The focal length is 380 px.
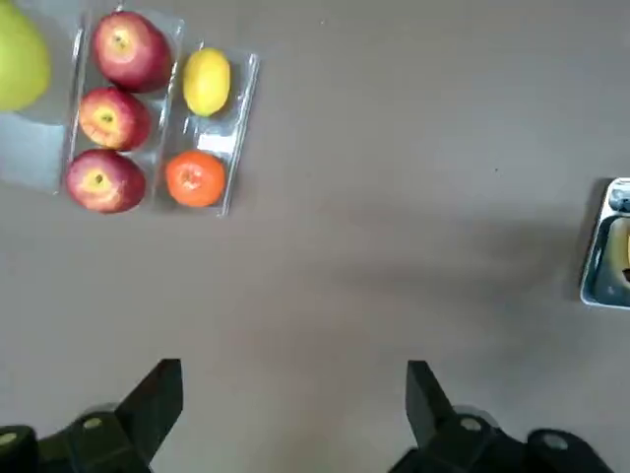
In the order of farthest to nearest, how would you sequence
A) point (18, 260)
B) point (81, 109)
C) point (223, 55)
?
point (18, 260) > point (223, 55) > point (81, 109)

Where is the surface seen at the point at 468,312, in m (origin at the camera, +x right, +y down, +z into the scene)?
(0.249, 0.117, 0.628)

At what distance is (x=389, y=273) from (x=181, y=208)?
33.9cm

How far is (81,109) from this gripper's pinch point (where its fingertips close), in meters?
0.403

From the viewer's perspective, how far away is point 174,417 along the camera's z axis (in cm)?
13.5

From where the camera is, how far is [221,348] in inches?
24.60

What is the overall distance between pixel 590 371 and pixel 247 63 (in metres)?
0.755

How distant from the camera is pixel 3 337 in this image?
609 millimetres

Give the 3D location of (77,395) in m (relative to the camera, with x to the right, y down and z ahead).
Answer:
(-0.399, 0.256, 0.631)

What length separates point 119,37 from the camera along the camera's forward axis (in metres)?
0.392

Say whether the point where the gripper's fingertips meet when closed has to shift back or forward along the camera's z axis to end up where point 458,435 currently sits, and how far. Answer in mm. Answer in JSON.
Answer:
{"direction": "back", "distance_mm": 64}

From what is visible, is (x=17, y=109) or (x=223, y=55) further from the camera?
(x=223, y=55)

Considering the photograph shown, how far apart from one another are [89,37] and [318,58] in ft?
0.948

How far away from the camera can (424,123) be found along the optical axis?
1.875 feet

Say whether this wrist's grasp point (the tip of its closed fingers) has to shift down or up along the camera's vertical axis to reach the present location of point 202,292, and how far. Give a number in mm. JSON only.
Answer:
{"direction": "down", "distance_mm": 29}

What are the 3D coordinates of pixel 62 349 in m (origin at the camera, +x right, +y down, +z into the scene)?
(-0.414, 0.175, 0.616)

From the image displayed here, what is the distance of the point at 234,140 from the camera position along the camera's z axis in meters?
0.564

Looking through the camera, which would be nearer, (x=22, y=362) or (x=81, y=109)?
(x=81, y=109)

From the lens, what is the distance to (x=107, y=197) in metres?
0.430

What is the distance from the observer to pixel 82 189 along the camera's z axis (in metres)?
0.423

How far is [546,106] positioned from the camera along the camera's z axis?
57.3 cm

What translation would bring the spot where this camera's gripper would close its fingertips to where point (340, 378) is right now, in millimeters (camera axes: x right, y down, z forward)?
(48, 179, 485)

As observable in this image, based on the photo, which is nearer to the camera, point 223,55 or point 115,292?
point 223,55

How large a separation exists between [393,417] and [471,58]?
0.589 meters

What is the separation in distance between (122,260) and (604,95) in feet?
2.561

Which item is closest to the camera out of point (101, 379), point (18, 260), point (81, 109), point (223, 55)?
point (81, 109)

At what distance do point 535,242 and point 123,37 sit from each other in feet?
2.070
